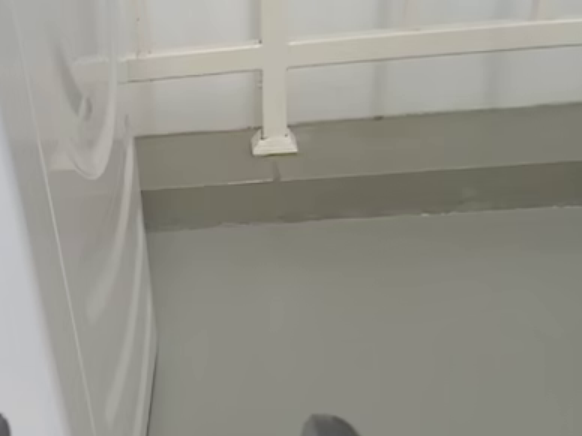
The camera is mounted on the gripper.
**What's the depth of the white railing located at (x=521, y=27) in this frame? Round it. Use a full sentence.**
The z-distance from the camera to the white railing located at (x=521, y=27) is 118 cm.

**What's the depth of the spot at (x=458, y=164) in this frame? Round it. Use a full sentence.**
The z-distance from the camera to the spot at (x=458, y=164) is 114 cm.

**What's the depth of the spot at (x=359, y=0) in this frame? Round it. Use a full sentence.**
The z-distance from the camera to the spot at (x=359, y=0) is 117 cm.

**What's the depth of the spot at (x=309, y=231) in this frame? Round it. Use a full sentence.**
The z-distance from the camera to the spot at (x=309, y=231) is 111 cm.

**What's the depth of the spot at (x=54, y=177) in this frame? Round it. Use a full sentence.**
The z-distance from the camera to the spot at (x=54, y=177) is 38 cm.

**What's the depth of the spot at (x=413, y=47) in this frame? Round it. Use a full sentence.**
The z-distance from the camera to the spot at (x=413, y=47) is 118 cm.

